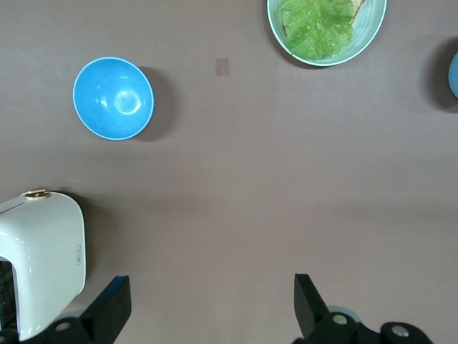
Quick check: how far is the blue bowl at (113, 97) from the white toaster at (41, 223), in centimetres? 24.6 cm
Tell me if the blue bowl at (113, 97) would slide into a 7 cm opening without touching the sides. no
From this vantage point, how far off is the white toaster at (41, 223), in centimetres? 44.5 cm
